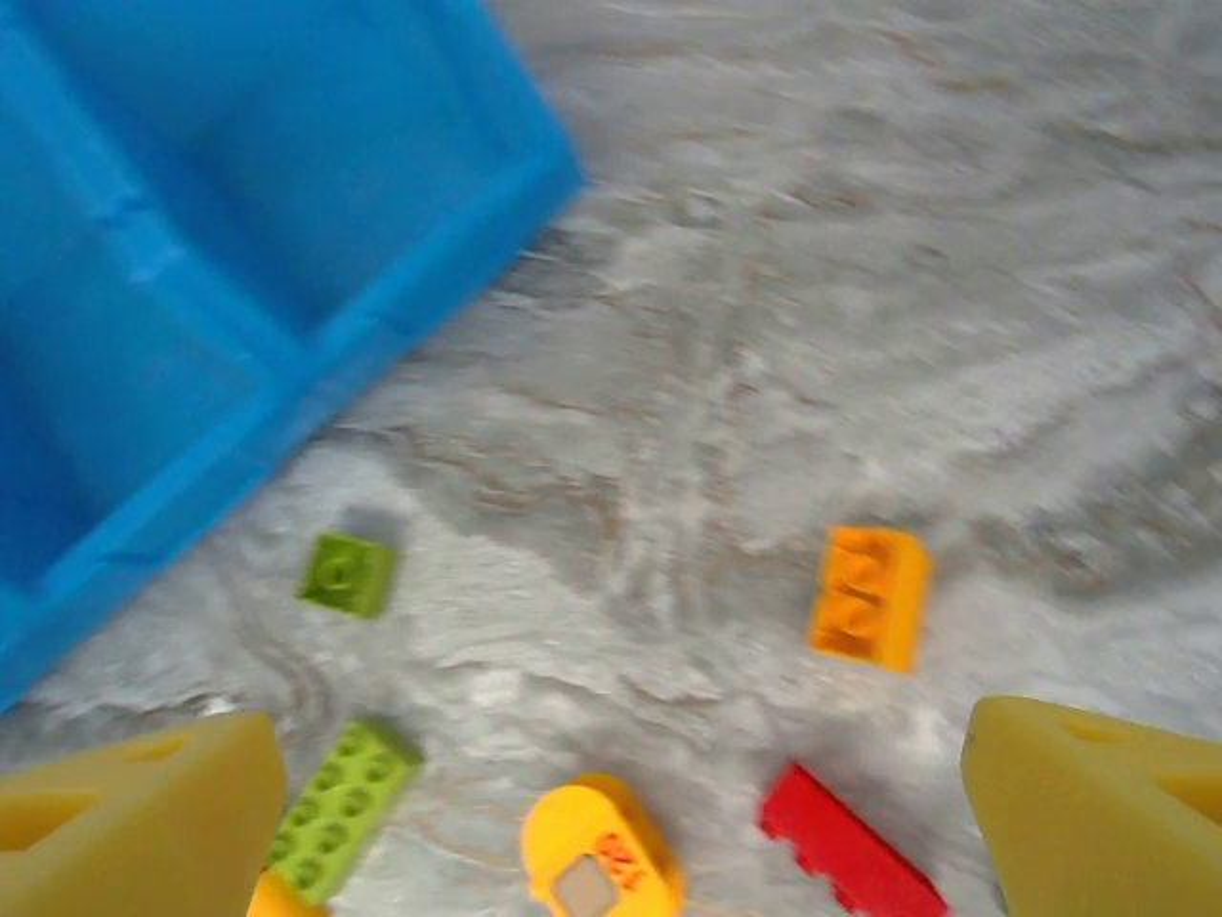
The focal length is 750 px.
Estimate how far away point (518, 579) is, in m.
0.323
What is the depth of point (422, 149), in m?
0.390
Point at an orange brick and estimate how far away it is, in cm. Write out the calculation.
Position in the image: (867, 597)
Edges: (858, 662), (887, 529)
Size in pixels = sqrt((887 - 858)^2 + (662 - 529)^2) = 136 px
Actual size: about 4.9 cm
Distance = focal length * actual size / size in pixels = 750 * 4.9 / 136 = 27.0 cm
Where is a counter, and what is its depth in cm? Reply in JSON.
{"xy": [860, 287], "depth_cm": 32.5}
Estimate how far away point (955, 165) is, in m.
0.330
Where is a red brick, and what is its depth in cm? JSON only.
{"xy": [850, 868], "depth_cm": 24.1}
